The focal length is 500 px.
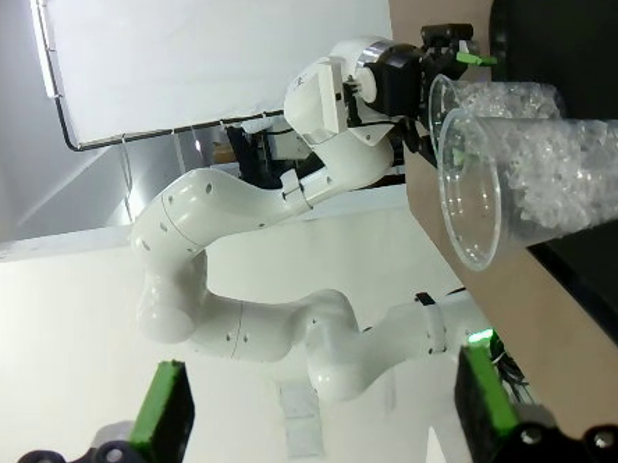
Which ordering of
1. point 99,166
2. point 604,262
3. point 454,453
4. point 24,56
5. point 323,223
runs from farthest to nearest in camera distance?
point 99,166 > point 24,56 > point 323,223 > point 454,453 > point 604,262

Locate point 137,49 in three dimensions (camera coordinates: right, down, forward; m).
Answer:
(-0.828, -0.880, 2.187)

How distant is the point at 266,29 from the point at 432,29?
6.251 ft

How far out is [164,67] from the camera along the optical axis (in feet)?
7.310

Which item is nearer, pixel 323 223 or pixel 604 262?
pixel 604 262

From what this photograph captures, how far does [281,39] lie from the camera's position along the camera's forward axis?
87.28 inches

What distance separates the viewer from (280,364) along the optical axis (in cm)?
225.7

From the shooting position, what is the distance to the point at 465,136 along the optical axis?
0.269 m

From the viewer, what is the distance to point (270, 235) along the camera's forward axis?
187.7 cm

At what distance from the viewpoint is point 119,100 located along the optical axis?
227.0 centimetres

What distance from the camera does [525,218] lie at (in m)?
0.249

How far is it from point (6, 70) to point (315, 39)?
1.764 m

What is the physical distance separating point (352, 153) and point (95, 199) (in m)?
3.386

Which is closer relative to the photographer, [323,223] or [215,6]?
[323,223]

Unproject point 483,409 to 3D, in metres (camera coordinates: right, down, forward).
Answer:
(0.042, 0.043, 0.108)

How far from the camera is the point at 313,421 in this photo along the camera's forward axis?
95.64 inches

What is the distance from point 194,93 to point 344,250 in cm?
107.2

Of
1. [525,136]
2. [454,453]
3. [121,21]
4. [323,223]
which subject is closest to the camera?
[525,136]

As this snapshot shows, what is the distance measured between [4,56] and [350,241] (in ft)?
7.207

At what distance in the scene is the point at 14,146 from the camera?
8.026 ft

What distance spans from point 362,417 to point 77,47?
2374 mm

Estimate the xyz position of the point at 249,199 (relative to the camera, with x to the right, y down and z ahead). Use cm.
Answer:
(-8.9, -4.8, 74.6)

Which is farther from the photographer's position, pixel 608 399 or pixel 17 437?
pixel 17 437
